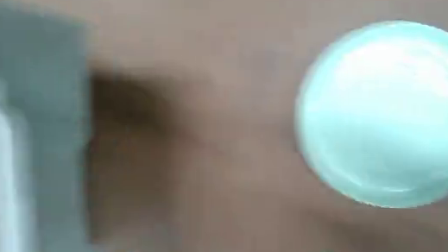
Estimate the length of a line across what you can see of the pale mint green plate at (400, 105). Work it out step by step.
Physical span ≈ 18.8 cm
Opposite edges: (398, 22), (398, 207)
Span in the image = 207 - 22 = 185 px
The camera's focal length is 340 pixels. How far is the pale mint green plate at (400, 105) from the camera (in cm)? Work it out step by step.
Depth = focal length * physical span / span in the image = 340 * 18.8 / 185 = 34.6 cm
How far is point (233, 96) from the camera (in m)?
0.414
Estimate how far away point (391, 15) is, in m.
0.333
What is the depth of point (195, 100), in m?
0.436
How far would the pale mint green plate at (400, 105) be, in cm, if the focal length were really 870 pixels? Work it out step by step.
Depth = focal length * physical span / span in the image = 870 * 18.8 / 185 = 88.4 cm
